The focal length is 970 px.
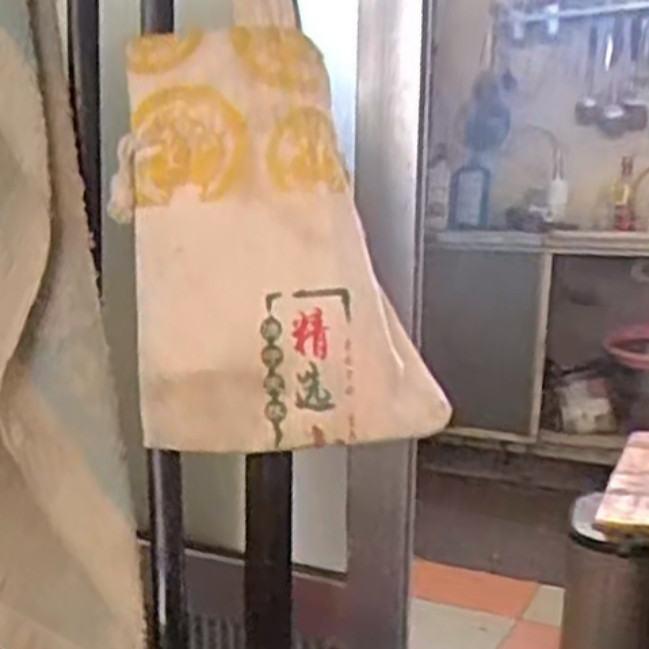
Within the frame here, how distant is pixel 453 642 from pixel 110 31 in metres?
1.661

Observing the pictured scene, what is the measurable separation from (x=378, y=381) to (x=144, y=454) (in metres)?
0.145

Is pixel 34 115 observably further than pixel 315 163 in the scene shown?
No

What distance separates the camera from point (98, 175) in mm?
554

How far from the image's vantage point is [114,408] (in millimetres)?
541

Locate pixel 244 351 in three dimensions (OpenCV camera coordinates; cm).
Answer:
(-4.6, 1.6, 56.2)

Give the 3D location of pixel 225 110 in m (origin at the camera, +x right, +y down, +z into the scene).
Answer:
(-0.056, -0.120, 0.550)

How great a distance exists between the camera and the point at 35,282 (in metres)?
0.521

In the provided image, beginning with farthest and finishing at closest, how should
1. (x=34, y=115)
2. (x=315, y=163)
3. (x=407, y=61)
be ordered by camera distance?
(x=407, y=61)
(x=315, y=163)
(x=34, y=115)

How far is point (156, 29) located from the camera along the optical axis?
0.560 meters

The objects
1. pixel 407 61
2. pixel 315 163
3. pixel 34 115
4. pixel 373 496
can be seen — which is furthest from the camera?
pixel 373 496

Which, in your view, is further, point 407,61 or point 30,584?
point 407,61

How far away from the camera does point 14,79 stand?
1.683 ft

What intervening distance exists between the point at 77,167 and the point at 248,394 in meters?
0.160

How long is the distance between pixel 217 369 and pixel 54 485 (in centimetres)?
11.3

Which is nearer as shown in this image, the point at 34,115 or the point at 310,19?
the point at 34,115

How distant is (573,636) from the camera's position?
1892 mm

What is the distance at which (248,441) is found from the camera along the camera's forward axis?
549 millimetres

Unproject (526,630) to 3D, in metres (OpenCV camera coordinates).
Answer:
(0.427, 0.649, 2.065)

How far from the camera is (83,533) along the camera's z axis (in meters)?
0.528

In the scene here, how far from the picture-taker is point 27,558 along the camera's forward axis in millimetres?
521

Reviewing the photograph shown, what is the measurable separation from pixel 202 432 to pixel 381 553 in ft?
1.209

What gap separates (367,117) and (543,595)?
5.775ft
